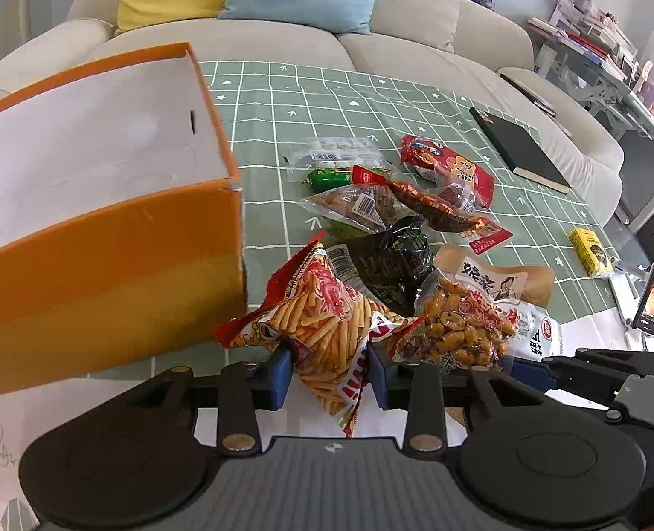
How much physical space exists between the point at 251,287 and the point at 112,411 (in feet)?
0.501

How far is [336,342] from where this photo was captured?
0.460 feet

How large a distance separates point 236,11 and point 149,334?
928 mm

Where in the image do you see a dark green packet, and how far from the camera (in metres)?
[388,263], 0.216 metres

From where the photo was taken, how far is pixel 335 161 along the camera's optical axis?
0.288m

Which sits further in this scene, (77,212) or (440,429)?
(77,212)

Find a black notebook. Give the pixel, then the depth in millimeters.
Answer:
(520, 150), 445 millimeters

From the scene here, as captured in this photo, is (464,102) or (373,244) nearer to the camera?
(373,244)

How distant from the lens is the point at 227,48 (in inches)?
19.95

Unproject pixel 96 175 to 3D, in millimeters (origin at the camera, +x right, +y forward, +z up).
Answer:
(-225, 242, 90)

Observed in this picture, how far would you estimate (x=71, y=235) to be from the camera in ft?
0.267

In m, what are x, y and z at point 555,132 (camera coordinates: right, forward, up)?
(0.652, 0.683, 0.391)

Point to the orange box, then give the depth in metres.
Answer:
[114, 263], 0.100 metres

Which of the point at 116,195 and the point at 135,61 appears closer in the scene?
the point at 135,61

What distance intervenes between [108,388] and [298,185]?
226mm

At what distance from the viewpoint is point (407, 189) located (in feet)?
0.787

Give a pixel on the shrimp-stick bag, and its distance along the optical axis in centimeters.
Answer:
(328,331), 14.2 centimeters

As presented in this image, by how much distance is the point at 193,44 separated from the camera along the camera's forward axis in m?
0.504

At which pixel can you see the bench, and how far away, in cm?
[289,96], 40.5 cm

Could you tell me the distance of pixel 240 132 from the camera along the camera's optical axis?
0.324 metres

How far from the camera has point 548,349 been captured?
213mm

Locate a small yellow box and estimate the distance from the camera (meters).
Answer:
[590,252], 0.308 meters

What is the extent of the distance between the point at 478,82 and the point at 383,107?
46.7cm
